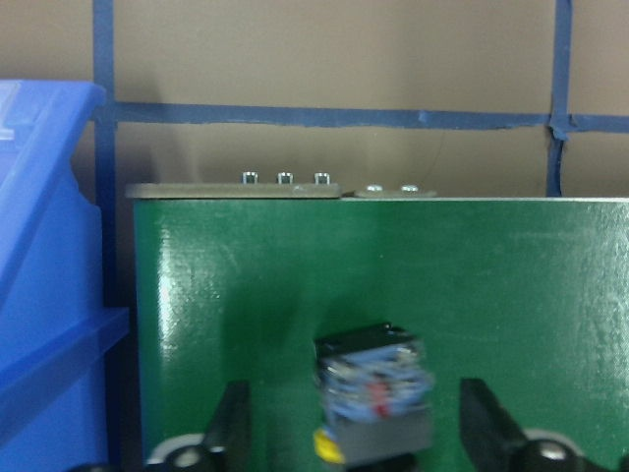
Is it the case that the yellow button seen at (329, 447) lies farther from the camera than the surface at (267, 106)? (Y/N)
Answer:
N
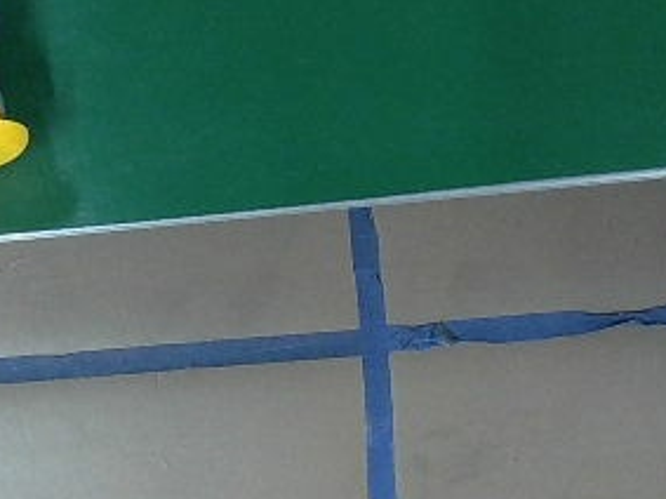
Is it the case that the surface at (368, 391) lies farther from the camera than the surface at (455, 100)? (Y/N)
Answer:
Y
